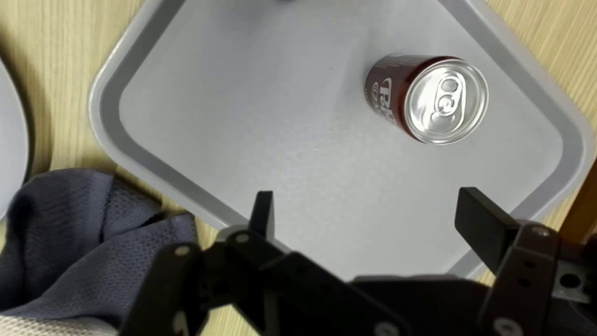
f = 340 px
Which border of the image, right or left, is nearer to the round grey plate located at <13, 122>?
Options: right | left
left
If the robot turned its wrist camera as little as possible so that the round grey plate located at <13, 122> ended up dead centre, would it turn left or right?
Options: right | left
left
